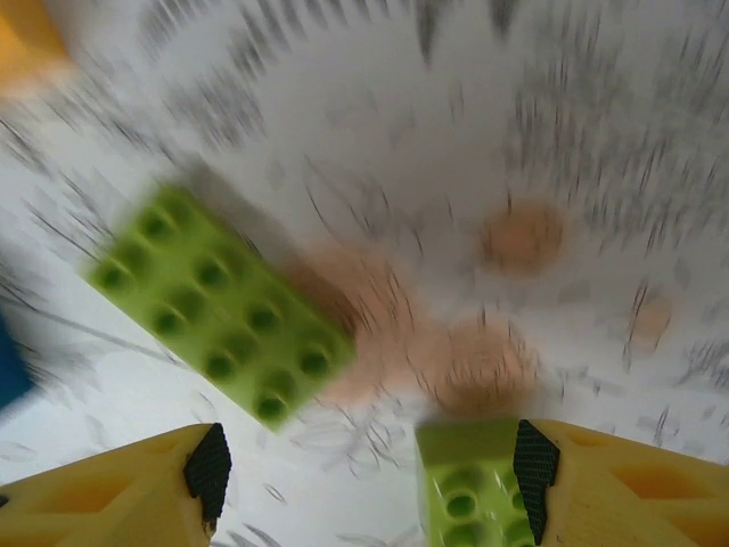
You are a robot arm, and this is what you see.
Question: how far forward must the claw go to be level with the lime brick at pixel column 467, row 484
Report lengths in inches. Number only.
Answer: 0.3

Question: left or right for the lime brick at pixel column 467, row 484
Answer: right

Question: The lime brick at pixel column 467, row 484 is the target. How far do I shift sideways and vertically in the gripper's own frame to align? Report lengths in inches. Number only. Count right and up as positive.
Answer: [0.9, -0.9]

